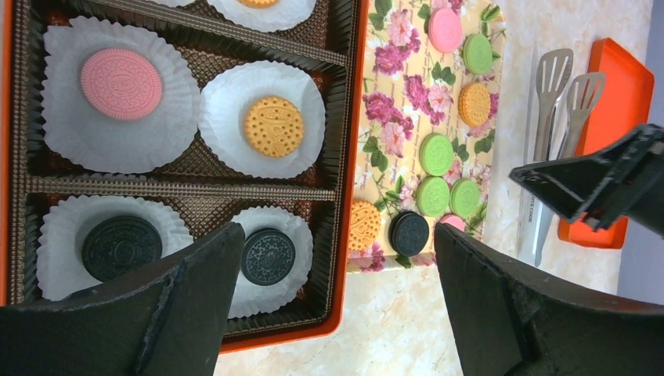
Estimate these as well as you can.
Q1. How far is the orange box at (274, 338) from the end effector fingertips?
A1. 140 millimetres

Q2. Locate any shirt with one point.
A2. can't see any shirt

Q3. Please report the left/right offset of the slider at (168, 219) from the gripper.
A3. can't see any slider

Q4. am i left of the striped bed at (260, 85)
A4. not in the image

